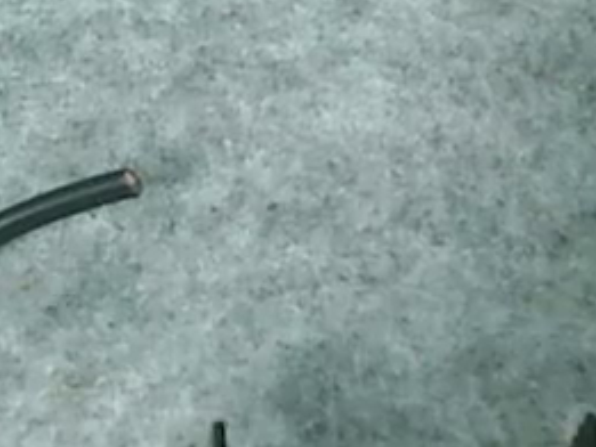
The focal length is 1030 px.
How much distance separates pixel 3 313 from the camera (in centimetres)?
14.1

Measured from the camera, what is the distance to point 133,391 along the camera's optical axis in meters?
0.14

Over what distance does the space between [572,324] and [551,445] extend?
17 millimetres

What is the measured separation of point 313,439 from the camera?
0.14m

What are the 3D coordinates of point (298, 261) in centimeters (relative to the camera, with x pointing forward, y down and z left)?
(14.3, 0.5, 0.0)

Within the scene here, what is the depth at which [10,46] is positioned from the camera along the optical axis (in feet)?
0.49

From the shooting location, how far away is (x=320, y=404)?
0.456ft

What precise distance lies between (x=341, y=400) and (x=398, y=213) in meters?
0.03

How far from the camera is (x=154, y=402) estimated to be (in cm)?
13.9

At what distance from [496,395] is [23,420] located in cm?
6.4

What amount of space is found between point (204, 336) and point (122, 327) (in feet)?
0.04

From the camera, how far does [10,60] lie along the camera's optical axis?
0.489 feet

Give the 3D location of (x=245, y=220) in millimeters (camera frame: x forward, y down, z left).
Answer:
(144, 0, 7)

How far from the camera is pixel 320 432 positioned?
138 millimetres

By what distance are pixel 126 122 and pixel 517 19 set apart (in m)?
0.06

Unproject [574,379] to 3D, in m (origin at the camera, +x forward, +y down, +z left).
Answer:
(0.140, 0.022, -0.038)

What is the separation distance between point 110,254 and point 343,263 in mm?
32

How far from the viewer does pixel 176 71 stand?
14.9 centimetres
